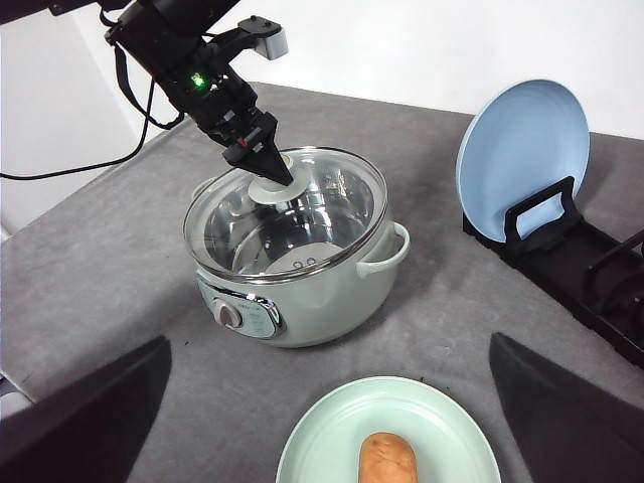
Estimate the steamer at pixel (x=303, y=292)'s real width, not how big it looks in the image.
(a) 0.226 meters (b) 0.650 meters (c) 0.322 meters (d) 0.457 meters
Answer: (a) 0.226 meters
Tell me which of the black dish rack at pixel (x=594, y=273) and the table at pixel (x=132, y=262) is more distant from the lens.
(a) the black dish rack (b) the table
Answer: (b) the table
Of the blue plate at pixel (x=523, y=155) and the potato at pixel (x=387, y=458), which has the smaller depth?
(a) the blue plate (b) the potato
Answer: (b) the potato
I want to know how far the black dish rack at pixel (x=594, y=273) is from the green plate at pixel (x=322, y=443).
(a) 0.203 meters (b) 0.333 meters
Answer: (b) 0.333 meters
